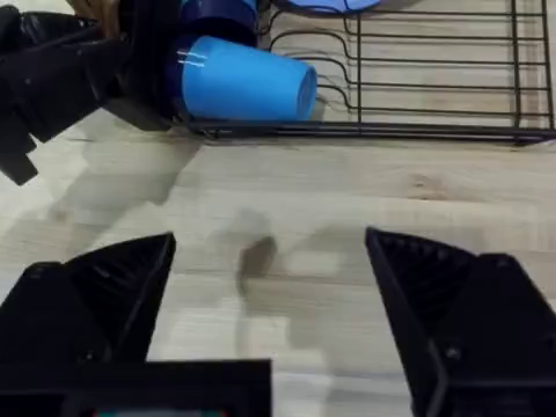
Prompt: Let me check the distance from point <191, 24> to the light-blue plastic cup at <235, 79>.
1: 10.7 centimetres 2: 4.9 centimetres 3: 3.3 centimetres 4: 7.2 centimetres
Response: 4: 7.2 centimetres

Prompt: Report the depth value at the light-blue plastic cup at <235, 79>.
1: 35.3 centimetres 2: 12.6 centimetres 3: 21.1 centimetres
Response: 1: 35.3 centimetres

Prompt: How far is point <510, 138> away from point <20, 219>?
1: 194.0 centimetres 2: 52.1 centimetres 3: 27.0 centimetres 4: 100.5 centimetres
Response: 2: 52.1 centimetres

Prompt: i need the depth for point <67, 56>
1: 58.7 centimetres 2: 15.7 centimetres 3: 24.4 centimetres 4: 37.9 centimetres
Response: 3: 24.4 centimetres

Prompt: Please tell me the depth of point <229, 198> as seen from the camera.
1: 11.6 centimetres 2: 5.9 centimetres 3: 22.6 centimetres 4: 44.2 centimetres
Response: 4: 44.2 centimetres

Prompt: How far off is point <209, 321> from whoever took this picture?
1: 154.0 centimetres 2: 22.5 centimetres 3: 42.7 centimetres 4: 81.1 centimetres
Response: 3: 42.7 centimetres

